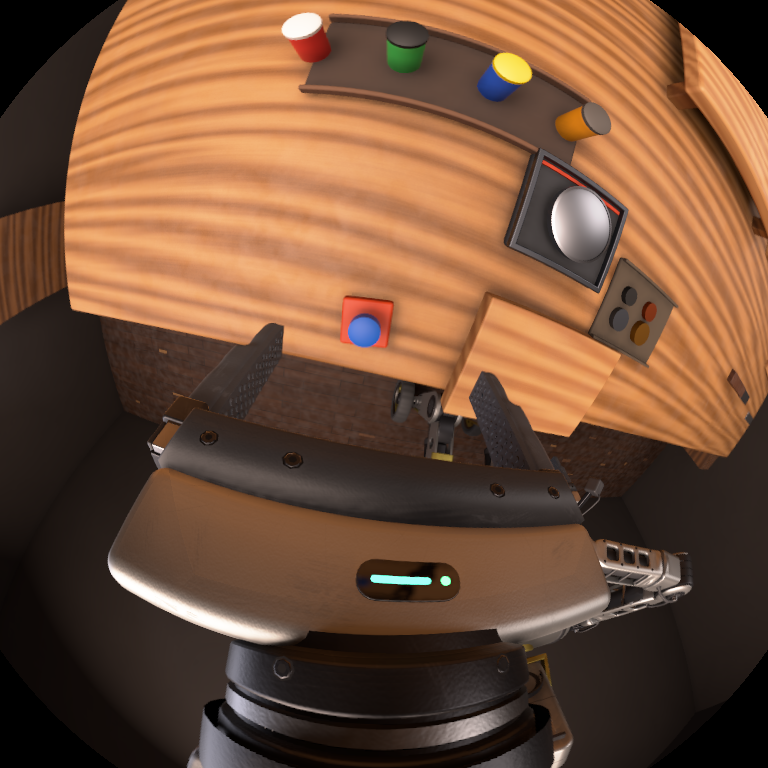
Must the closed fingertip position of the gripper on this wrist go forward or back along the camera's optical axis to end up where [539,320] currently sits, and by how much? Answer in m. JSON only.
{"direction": "forward", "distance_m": 0.150}

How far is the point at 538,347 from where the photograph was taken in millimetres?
323

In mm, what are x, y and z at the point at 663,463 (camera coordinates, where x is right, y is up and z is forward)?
(2644, -752, 1642)

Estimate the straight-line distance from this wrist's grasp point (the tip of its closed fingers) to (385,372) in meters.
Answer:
0.229

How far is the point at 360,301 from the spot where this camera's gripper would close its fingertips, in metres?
0.184

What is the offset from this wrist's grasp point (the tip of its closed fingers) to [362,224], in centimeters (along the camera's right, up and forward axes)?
(-2.3, 16.5, 12.5)

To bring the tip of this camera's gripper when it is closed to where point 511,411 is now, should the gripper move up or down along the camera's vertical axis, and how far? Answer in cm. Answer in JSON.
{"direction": "down", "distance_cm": 2.4}

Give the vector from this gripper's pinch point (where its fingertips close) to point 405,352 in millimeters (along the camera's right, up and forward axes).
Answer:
(29, 30, 212)

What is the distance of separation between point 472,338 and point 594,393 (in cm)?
23.9

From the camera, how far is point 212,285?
31.0 cm

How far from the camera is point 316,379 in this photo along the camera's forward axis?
1.311m

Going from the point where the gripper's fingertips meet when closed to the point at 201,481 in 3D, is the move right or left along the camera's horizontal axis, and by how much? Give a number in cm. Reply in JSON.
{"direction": "left", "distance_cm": 3.6}

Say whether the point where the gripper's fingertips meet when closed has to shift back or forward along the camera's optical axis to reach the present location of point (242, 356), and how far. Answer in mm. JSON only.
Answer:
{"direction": "back", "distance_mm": 47}

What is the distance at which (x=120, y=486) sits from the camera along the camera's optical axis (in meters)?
1.055

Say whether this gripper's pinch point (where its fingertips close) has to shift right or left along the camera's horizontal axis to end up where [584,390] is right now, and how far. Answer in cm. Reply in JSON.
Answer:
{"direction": "right", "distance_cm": 31.0}

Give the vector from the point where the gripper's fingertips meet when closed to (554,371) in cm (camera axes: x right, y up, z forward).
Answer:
(23.7, 0.6, 18.9)

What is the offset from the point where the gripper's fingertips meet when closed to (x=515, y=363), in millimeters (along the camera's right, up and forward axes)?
(171, 15, 184)

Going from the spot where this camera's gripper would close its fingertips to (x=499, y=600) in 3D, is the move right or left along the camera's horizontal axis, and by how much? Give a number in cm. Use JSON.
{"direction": "right", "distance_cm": 2.2}

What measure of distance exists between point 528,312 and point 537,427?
0.196 metres

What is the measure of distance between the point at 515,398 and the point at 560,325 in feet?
0.393
